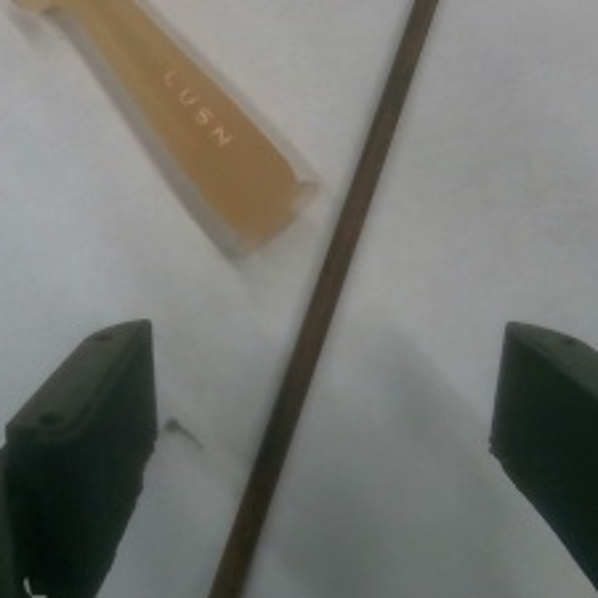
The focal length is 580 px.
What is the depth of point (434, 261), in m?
0.13
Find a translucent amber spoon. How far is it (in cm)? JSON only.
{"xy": [248, 182], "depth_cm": 11.4}
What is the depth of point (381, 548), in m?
0.12
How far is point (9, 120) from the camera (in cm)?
12.9
